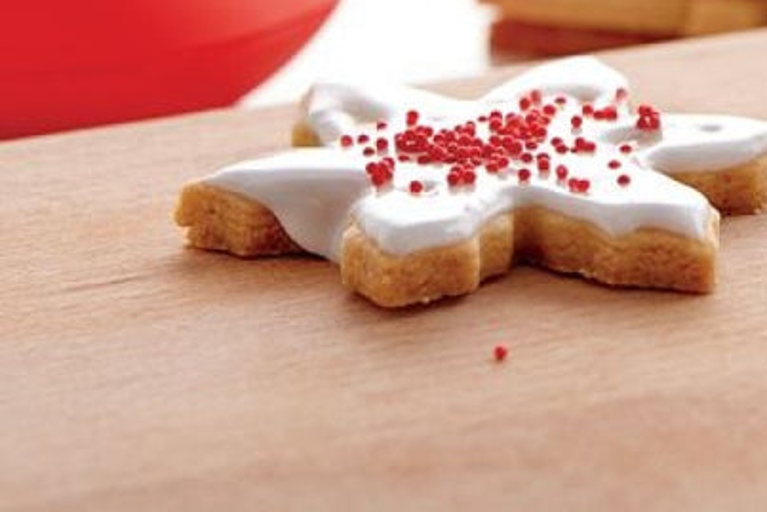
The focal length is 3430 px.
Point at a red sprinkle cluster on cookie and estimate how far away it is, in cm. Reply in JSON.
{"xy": [495, 143], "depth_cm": 47.1}
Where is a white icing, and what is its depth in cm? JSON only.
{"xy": [490, 195], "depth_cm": 45.6}
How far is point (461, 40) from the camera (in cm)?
60.8
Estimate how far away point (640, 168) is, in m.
0.467
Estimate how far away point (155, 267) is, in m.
0.461
